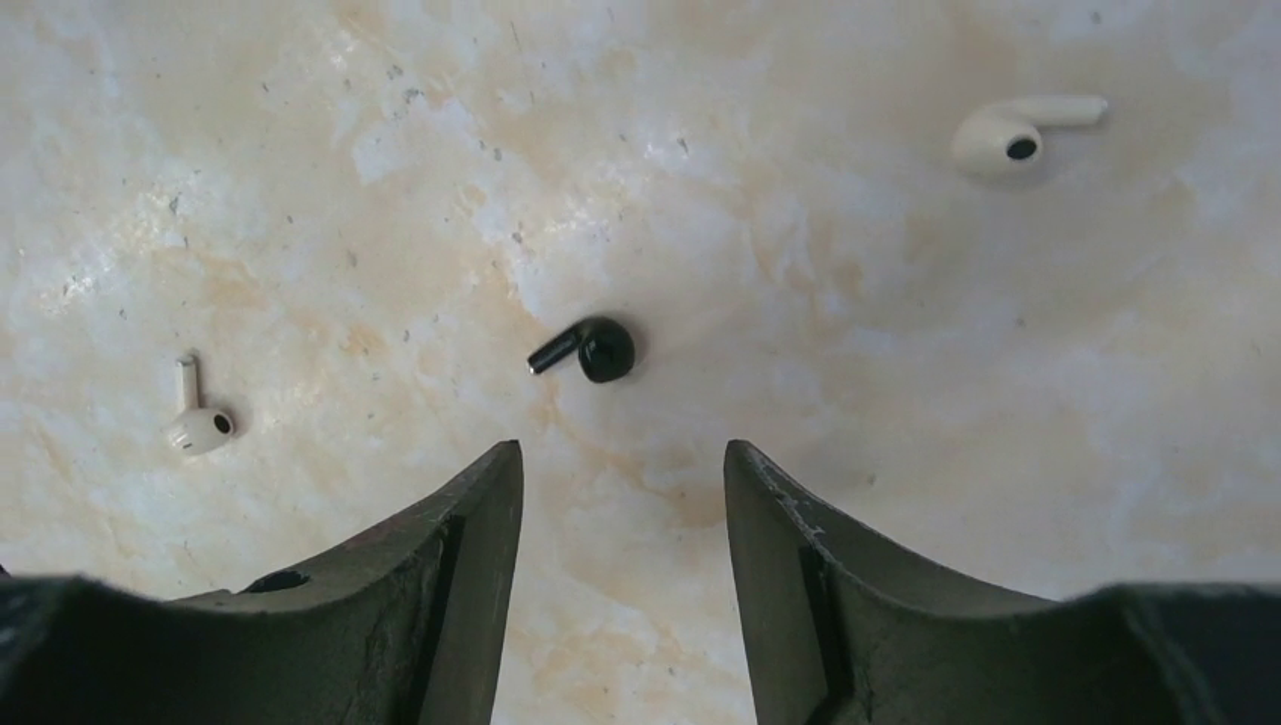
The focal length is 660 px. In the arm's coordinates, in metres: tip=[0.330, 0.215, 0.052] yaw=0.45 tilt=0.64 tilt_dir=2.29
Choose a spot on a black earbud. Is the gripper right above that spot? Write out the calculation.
Black earbud: pixel (598, 336)
Spot straight below the gripper: (650, 407)
Offset right in the image ≈ -0.013 m
Offset up in the image ≈ 0.022 m
Image right, in the arm's axes = (cos(yaw), sin(yaw)) = (cos(0.45), sin(0.45)) = (0.900, 0.435)
Image up, in the arm's axes = (-sin(yaw), cos(yaw)) = (-0.435, 0.900)
Move = offset right × image right + offset up × image up = -0.013 × (0.900, 0.435) + 0.022 × (-0.435, 0.900) = (-0.021, 0.014) m
Target = tip + move = (0.330, 0.215) + (-0.021, 0.014) = (0.309, 0.229) m
Length of the move = √((-0.021)² + 0.014²) = 0.025 m
Lined up (within 0.02 m)? 0.025 ≥ 0.02, so no
